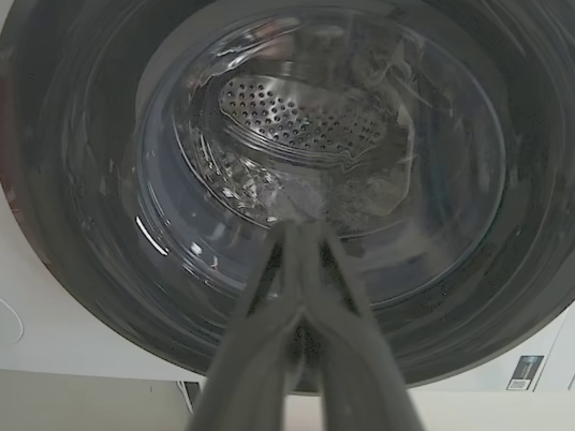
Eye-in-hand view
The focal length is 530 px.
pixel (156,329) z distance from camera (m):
0.52
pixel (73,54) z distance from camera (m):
0.36
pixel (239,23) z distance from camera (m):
0.37
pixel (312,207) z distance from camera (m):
0.50
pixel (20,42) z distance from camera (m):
0.36
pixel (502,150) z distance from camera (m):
0.40
